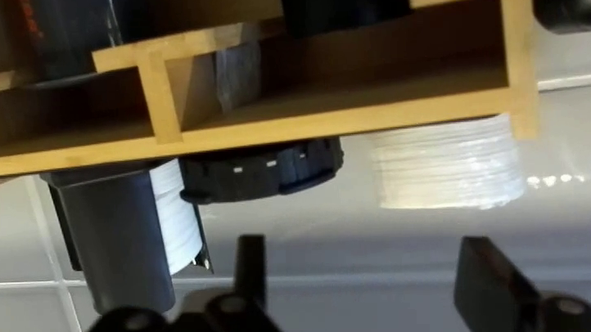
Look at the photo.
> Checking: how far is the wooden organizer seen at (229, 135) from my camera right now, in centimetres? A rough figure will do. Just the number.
22
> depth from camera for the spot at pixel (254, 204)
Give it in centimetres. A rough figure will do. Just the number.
38
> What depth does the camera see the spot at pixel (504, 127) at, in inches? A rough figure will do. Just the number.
10
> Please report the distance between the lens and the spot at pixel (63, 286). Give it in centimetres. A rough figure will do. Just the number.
44
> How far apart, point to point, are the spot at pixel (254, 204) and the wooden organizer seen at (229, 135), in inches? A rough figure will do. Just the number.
6
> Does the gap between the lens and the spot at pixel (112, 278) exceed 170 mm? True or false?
True
